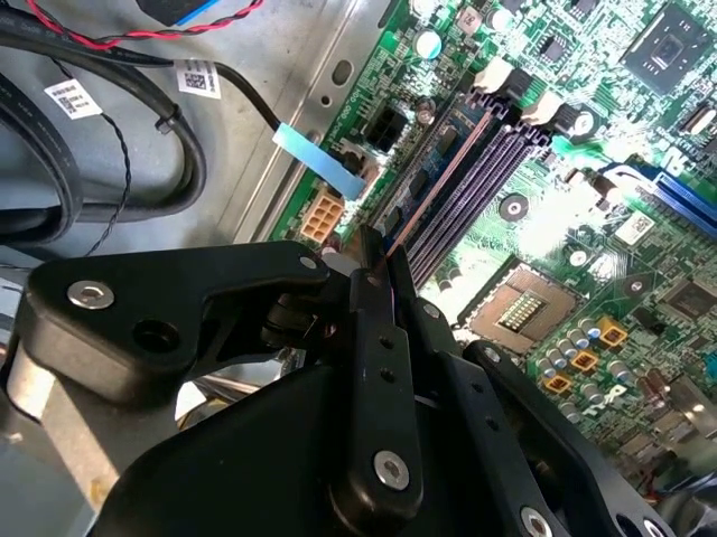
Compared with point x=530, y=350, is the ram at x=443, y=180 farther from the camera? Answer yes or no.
no
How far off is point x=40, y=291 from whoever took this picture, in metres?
0.06 m
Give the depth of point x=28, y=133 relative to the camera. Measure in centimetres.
14 cm
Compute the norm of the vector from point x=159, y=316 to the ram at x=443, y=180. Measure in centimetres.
12 cm
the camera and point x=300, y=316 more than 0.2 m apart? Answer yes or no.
no
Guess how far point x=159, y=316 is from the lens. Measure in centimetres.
7 cm
